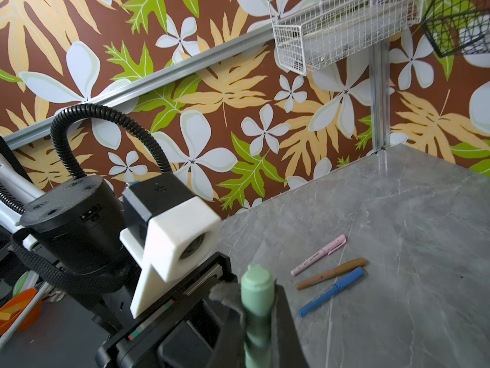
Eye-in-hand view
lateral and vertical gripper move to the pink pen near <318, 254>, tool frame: 0.14 m to the right, 0.23 m down
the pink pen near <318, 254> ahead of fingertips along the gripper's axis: 0.26 m
